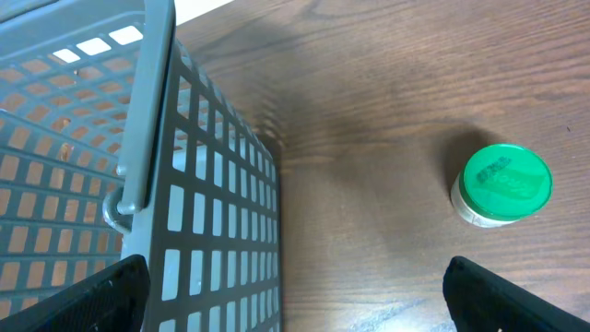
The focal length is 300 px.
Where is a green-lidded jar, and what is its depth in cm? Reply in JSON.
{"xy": [502, 187], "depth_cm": 24.9}
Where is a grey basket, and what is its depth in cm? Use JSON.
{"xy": [125, 135], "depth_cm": 13.4}
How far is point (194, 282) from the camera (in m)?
0.177
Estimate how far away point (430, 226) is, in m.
0.338
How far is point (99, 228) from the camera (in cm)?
38.7
